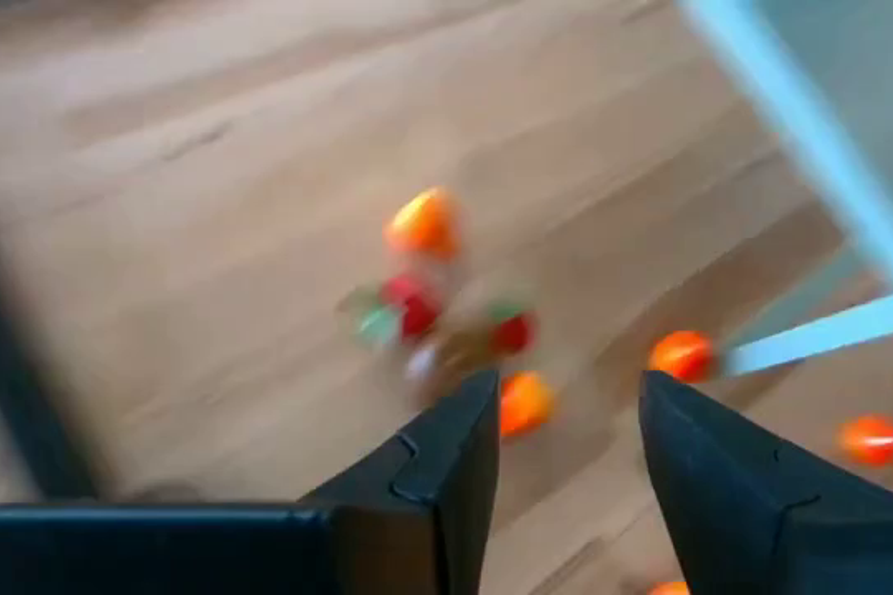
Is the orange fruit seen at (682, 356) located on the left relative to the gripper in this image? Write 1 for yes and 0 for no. 0
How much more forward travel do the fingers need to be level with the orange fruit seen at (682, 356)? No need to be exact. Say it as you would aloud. Seventeen centimetres.
